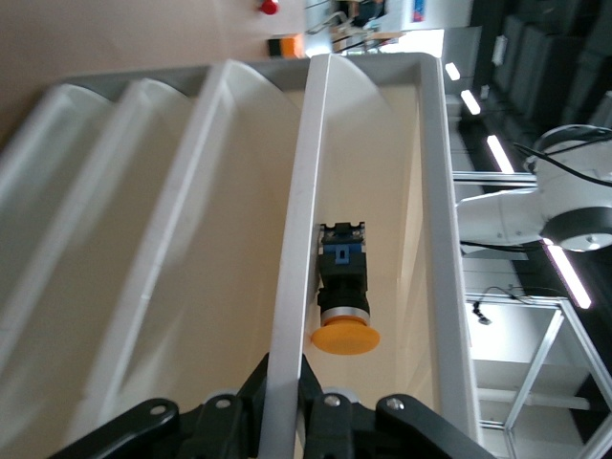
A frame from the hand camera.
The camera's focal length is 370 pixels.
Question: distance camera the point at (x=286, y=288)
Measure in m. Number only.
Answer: 0.166

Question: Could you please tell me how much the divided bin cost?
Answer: Can't tell from the photo.

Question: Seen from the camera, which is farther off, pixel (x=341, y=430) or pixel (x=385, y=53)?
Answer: pixel (x=385, y=53)

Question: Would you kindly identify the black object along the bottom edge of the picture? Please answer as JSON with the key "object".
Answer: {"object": "robot gripper"}

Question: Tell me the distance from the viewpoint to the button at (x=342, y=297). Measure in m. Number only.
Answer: 0.208

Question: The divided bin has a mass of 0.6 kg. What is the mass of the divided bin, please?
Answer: 0.6 kg

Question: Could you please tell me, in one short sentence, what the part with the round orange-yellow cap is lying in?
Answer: It is lying in a compartment of a light-coloured divided bin.

